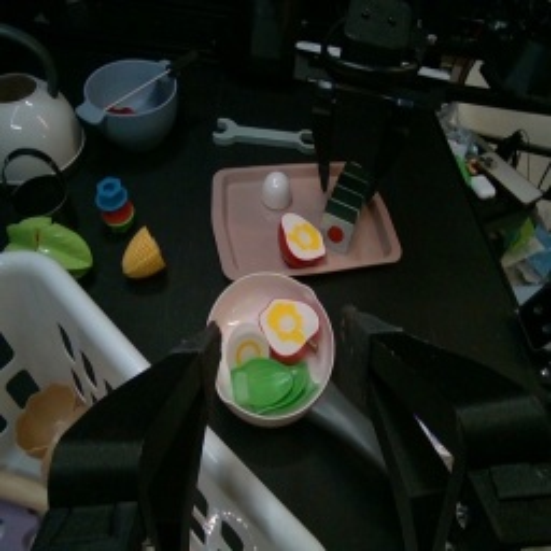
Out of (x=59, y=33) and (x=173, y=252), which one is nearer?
(x=173, y=252)

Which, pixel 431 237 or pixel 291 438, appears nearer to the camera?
pixel 291 438

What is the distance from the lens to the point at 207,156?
47.7cm

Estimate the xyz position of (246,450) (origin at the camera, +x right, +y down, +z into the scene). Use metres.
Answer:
(-0.025, 0.109, 0.284)

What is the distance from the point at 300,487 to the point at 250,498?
13.6 centimetres

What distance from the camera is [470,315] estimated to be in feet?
1.233

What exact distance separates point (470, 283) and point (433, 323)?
77 mm

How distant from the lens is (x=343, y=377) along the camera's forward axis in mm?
324

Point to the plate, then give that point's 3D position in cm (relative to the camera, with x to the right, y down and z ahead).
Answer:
(276, 354), at (0.0, 5.0, 29.8)

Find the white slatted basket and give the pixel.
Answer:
[65, 356]

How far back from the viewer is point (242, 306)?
33.3 cm

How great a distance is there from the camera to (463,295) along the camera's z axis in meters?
0.389

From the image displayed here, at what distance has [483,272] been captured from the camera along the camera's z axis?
0.411 m

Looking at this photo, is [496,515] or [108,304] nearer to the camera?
[496,515]

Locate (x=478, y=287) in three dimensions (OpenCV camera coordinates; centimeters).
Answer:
(24.0, 0.8, 39.7)

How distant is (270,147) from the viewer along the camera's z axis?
0.498 m

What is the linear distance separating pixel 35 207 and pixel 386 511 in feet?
1.405

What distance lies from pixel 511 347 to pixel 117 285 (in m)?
0.424

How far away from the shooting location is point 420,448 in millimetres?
79
